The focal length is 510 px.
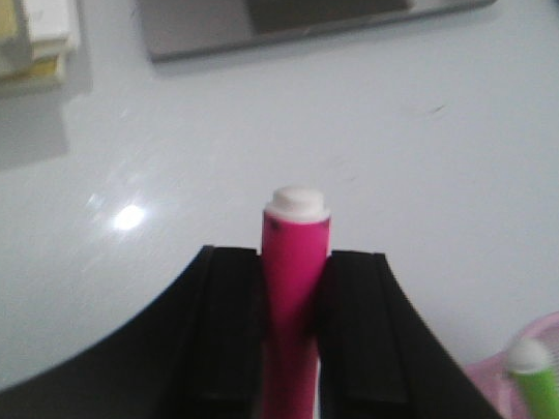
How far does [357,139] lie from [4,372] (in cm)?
26.8

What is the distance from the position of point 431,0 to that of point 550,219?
21.0 centimetres

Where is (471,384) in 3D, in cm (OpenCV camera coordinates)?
(2.9, 2.6, 7.8)

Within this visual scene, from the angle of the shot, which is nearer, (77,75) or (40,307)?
(40,307)

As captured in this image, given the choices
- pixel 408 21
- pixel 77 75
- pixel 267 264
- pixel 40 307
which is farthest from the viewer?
pixel 408 21

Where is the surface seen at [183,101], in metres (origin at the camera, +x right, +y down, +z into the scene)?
(-0.073, -0.082, 0.384)

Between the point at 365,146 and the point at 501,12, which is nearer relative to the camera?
the point at 365,146

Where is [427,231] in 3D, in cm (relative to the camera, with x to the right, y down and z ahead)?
(10.1, 1.5, 34.7)

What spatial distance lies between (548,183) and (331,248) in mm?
169

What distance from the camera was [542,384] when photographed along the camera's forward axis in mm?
202

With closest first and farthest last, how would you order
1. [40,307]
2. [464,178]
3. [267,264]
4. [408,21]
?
[267,264]
[40,307]
[464,178]
[408,21]

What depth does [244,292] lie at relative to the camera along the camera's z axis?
10.0 centimetres

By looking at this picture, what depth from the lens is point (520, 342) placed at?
0.206 metres

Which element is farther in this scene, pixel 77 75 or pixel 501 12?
pixel 501 12

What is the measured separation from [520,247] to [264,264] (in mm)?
286

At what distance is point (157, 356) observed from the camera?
7.8 centimetres

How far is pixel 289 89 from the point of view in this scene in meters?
0.393

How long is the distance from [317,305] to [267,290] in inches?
0.46

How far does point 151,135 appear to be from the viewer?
1.215 feet

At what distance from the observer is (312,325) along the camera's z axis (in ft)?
0.377

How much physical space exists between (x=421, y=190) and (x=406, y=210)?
20mm

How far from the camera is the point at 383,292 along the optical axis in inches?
3.95

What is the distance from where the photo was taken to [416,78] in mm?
403
